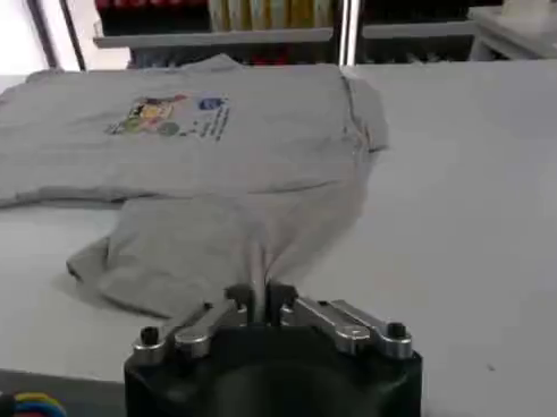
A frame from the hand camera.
farthest of the spot at <77, 219> and the spot at <340, 156>: the spot at <340, 156>
depth to the spot at <480, 189>: 33.1 centimetres
the spot at <506, 185> range from camera: 33.7 centimetres
camera range to the spot at <336, 49>: 129.1 centimetres
